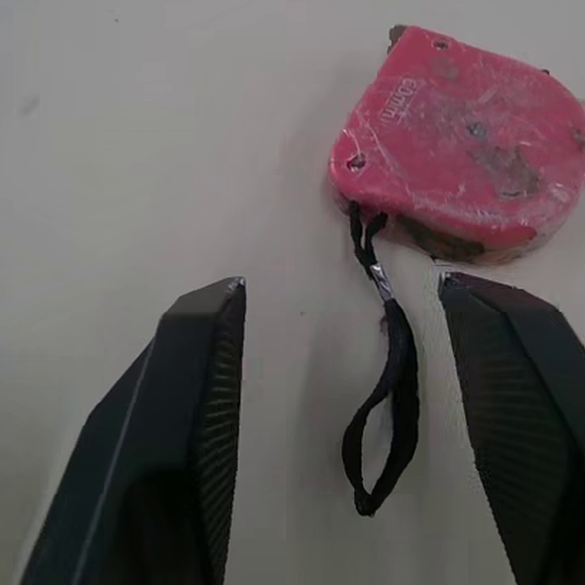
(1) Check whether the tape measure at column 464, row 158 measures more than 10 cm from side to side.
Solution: No
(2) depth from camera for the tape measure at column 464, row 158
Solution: About 13.3 cm
